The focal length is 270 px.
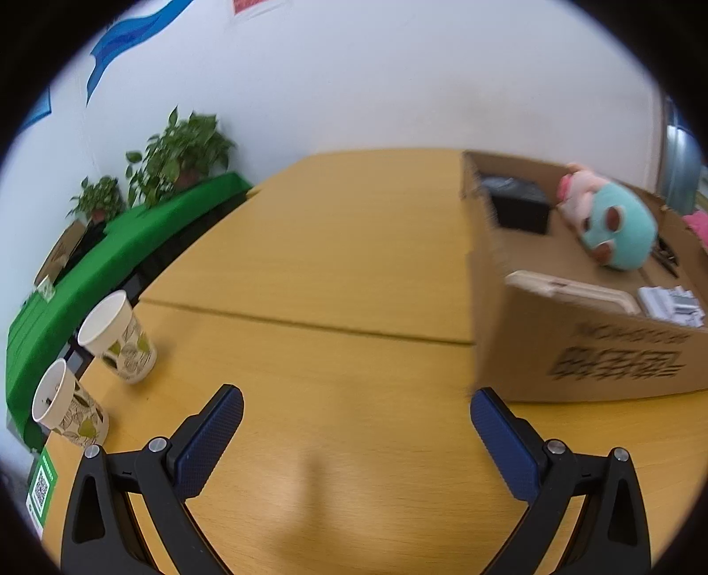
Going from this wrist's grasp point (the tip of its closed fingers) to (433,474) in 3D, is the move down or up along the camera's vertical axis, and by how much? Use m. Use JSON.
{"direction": "down", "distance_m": 0.045}

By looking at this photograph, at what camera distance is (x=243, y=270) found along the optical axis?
274mm

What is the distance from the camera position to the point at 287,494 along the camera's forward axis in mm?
109

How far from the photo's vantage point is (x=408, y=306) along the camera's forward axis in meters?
0.196

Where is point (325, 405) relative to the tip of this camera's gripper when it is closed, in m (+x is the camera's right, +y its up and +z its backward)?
(-0.017, -0.021, -0.016)

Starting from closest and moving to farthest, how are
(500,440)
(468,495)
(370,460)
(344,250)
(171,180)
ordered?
(500,440)
(468,495)
(370,460)
(344,250)
(171,180)

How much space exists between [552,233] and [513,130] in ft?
1.958

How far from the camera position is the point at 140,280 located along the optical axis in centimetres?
65.7

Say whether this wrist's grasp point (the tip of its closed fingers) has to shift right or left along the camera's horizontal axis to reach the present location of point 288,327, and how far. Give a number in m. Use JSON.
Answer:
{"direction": "left", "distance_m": 0.050}

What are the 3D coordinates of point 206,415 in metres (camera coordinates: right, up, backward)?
(-0.050, -0.037, -0.077)

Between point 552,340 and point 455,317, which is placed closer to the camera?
point 552,340

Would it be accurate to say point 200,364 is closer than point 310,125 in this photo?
Yes

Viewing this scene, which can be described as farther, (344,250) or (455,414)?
(344,250)

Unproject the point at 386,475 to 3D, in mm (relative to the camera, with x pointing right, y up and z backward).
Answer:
(15, -81, -112)

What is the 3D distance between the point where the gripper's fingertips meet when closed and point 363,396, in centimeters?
2.4

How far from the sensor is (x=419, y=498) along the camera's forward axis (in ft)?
0.330

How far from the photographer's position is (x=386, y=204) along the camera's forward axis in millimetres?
352

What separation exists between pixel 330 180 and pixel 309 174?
0.117m

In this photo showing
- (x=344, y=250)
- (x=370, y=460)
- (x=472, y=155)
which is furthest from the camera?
(x=472, y=155)

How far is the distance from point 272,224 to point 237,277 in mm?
130

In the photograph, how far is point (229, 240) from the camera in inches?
13.64

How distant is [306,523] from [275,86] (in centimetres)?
104.9

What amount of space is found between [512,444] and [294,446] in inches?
4.22

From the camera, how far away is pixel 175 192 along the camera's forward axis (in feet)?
2.657

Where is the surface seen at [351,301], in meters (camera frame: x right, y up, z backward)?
(-0.003, 0.004, -0.209)

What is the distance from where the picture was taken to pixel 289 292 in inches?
9.06

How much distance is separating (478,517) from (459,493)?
16mm
